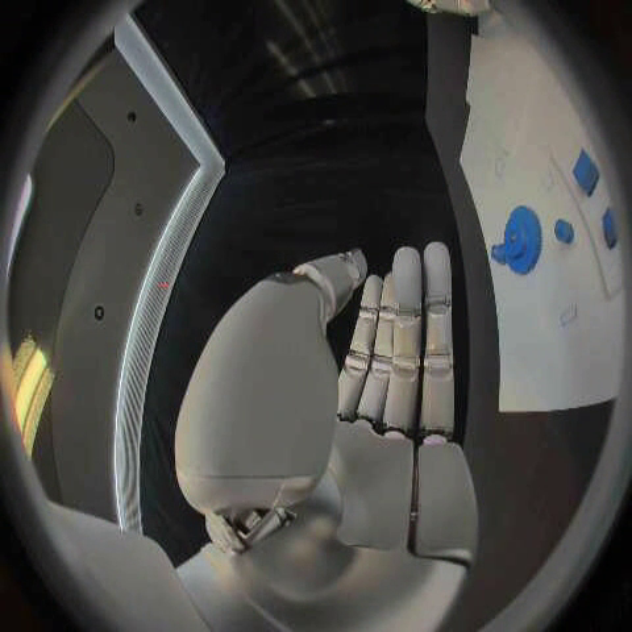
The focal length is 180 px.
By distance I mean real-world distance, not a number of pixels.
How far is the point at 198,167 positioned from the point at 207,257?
985mm

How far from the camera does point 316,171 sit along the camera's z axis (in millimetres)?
986

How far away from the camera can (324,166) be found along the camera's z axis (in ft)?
3.215

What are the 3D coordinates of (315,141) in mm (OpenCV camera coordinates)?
(-29, -1038, 1088)

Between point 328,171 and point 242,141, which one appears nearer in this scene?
point 328,171

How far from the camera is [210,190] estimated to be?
1.423 m

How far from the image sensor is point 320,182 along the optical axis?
3.121ft

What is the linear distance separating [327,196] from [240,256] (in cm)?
58.2

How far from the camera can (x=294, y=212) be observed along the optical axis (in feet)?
3.115

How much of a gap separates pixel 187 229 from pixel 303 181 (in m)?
1.151

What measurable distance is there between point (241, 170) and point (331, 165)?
915 mm

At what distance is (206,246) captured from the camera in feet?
3.876

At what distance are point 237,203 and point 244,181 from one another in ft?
0.731

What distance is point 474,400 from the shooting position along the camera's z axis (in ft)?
0.745

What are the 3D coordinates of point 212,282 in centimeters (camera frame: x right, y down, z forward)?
(-69.7, -17.8, 104.2)

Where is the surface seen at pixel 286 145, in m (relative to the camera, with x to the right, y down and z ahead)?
(-0.268, -1.116, 1.194)

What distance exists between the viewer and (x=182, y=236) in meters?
1.280

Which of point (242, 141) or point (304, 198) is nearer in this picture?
point (304, 198)

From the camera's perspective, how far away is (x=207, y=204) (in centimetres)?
139.9

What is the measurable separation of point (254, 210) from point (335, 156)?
60.2 centimetres
